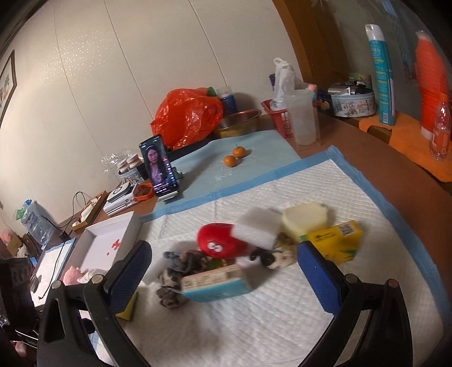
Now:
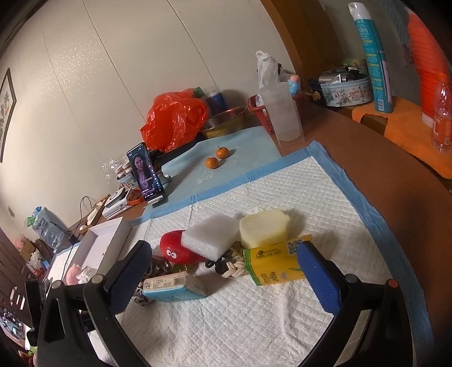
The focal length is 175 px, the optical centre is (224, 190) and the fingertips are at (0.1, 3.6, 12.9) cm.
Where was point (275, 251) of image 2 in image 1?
[329, 234]
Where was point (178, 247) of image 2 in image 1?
[224, 239]
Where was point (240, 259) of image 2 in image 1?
[287, 249]
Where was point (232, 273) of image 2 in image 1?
[280, 263]
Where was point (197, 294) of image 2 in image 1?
[246, 288]
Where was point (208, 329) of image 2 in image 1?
[259, 324]
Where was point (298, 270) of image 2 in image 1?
[345, 252]
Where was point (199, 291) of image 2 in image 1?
[247, 285]
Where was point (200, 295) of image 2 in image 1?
[247, 290]
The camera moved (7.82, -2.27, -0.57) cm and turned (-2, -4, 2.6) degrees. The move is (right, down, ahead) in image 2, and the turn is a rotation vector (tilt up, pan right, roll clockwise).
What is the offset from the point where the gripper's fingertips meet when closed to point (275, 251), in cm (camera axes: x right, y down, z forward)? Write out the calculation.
Same point in image 1: (329, 234)
Lens distortion: too large to triangulate
Depth ≈ 16.0 cm
Right of the camera ≈ 5.0 cm
Down from the camera ≈ 6.0 cm
From the fingertips = (right, down, depth) − fingertips = (5.0, 6.0, 16.0) − (0.1, 3.6, 12.9) = (4.9, 2.4, 3.1) cm
Is that point where the fingertips would close? no
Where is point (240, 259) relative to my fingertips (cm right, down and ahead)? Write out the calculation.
Same point in image 1: (287, 249)
Lens distortion: too large to triangulate
Depth ≈ 20.8 cm
Right of the camera ≈ 2.0 cm
Down from the camera ≈ 8.8 cm
From the fingertips = (right, down, depth) − fingertips = (2.0, 8.8, 20.8) − (0.1, 3.6, 12.9) = (1.9, 5.2, 7.9) cm
Is that point where the fingertips would close? no
